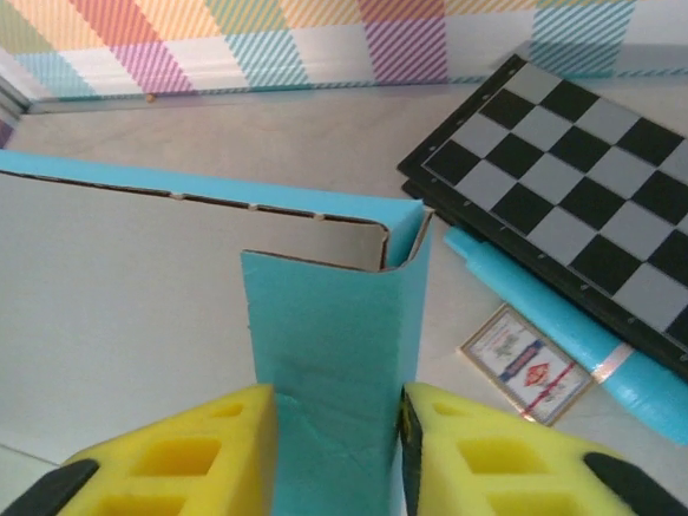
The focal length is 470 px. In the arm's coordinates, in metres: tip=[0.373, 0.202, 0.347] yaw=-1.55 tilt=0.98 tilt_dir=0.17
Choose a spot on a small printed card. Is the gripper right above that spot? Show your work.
Small printed card: pixel (538, 377)
Going straight down, the gripper lands at: (337, 409)
Offset right in the image: about 0.095 m
Offset up in the image: about 0.063 m
Image right, in the arm's axes = (cos(yaw), sin(yaw)) = (cos(-1.55), sin(-1.55)) = (0.021, -1.000)
Image up, in the arm's axes = (-sin(yaw), cos(yaw)) = (1.000, 0.021)
Move = offset right * image right + offset up * image up = 0.095 * (0.021, -1.000) + 0.063 * (1.000, 0.021) = (0.065, -0.094) m
New position = tip + move = (0.373, 0.202) + (0.065, -0.094) = (0.438, 0.108) m
Length of the move = sqrt(0.065^2 + (-0.094)^2) = 0.114 m
Lined up (within 0.02 m)? 0.114 >= 0.02, so no
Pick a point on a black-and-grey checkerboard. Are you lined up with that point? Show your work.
Black-and-grey checkerboard: pixel (593, 194)
Going straight down, the gripper lands at: (337, 409)
Offset right in the image: about 0.166 m
Offset up in the image: about 0.207 m
Image right, in the arm's axes = (cos(yaw), sin(yaw)) = (cos(-1.55), sin(-1.55)) = (0.021, -1.000)
Image up, in the arm's axes = (-sin(yaw), cos(yaw)) = (1.000, 0.021)
Move = offset right * image right + offset up * image up = 0.166 * (0.021, -1.000) + 0.207 * (1.000, 0.021) = (0.210, -0.162) m
New position = tip + move = (0.373, 0.202) + (0.210, -0.162) = (0.583, 0.040) m
Length of the move = sqrt(0.210^2 + (-0.162)^2) = 0.265 m
Lined up (within 0.02 m)? 0.265 >= 0.02, so no
